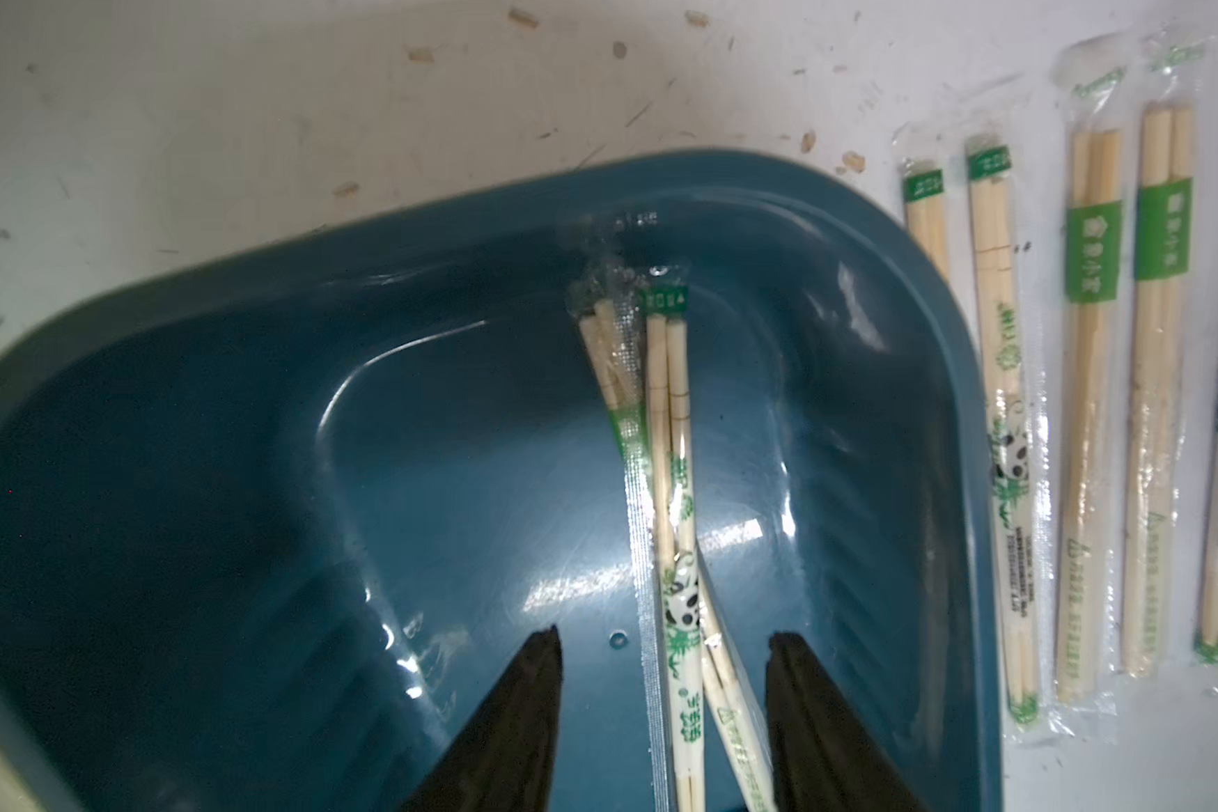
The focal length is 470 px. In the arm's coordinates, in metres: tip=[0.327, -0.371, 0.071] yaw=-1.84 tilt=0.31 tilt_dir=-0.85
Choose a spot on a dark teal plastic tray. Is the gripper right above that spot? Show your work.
Dark teal plastic tray: at (313, 471)
Where the gripper would land: (639, 531)
Offset right in the picture ~ -0.086 m
Offset up in the picture ~ 0.024 m
Picture right, in the arm's axes = (cos(yaw), sin(yaw)) = (cos(-1.84), sin(-1.84)) = (-0.266, -0.964)
Picture up, in the arm's axes = (-sin(yaw), cos(yaw)) = (0.964, -0.266)
Move = offset right * picture right + offset up * picture up = -0.086 * (-0.266, -0.964) + 0.024 * (0.964, -0.266) = (0.046, 0.077) m
New position = tip + move = (0.327, -0.371) + (0.046, 0.077) = (0.373, -0.294) m
Length of the move = sqrt(0.046**2 + 0.077**2) = 0.090 m
Lined up (within 0.02 m)? 0.090 >= 0.02, so no
